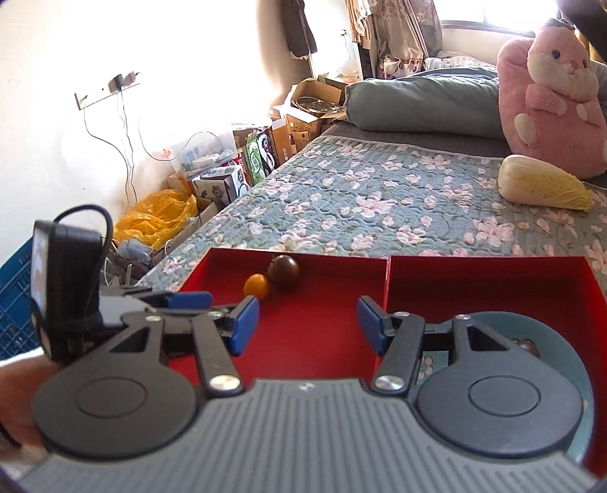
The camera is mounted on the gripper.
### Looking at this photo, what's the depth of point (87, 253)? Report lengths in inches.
4.2 in.

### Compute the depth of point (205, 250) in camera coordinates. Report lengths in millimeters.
425 mm.

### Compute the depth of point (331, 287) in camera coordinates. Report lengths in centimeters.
31.8 cm.

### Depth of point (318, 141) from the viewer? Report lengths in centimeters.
71.2 cm.

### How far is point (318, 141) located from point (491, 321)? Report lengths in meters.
0.612 m.

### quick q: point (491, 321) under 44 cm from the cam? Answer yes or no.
Yes.

